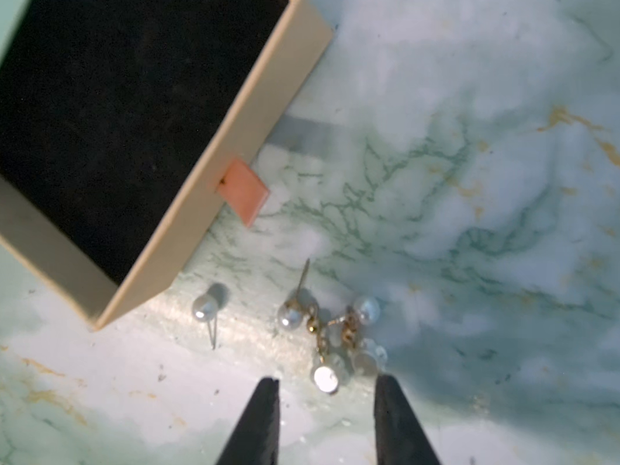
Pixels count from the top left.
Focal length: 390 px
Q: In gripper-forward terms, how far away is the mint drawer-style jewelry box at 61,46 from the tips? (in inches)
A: 1.4 in
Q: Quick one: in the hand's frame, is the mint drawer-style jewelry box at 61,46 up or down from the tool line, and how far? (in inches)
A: 2.8 in up
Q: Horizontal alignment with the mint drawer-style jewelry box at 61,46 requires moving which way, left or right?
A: left
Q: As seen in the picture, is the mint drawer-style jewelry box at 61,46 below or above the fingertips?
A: above
